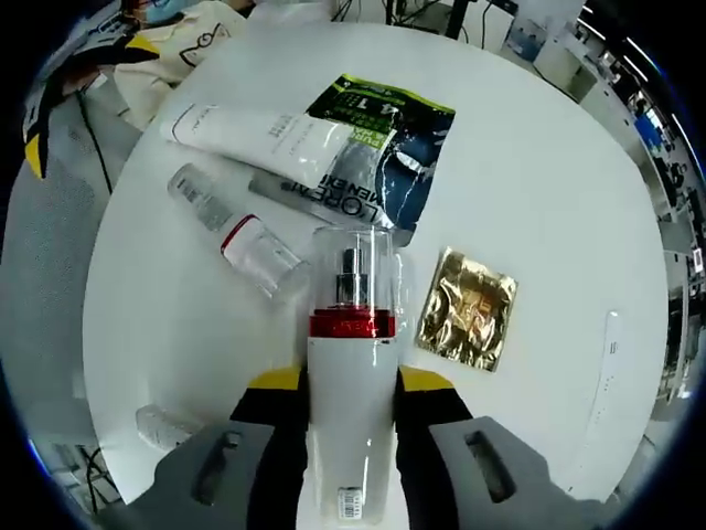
Is pixel <328, 350> or is pixel <416, 165> the farther one from the camera?
Answer:
pixel <416, 165>
Pixel <360, 360> or pixel <169, 243>: which one is nearer the camera?
Answer:
pixel <360, 360>
What's farther from the viewpoint: pixel <190, 107> or pixel <426, 74>?
Answer:
pixel <426, 74>
